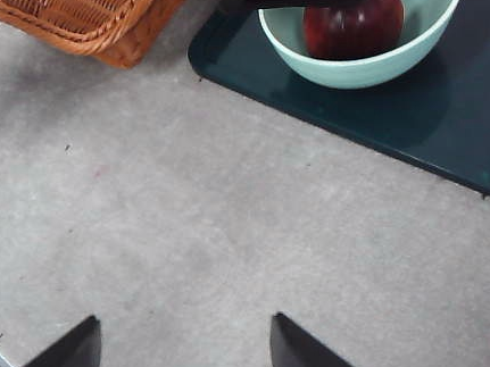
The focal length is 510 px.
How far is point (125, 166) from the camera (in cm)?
39.4
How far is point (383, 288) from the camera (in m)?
0.295
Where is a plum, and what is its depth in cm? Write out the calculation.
Pixel: (356, 21)
Edges: (304, 14), (404, 14)
Span in the image = 404 − 304 = 100 px
Real span ≈ 6.0 cm
Depth = focal length × real span ÷ span in the image = 510 × 6.0 ÷ 100 = 30.6 cm
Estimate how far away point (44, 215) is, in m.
0.400
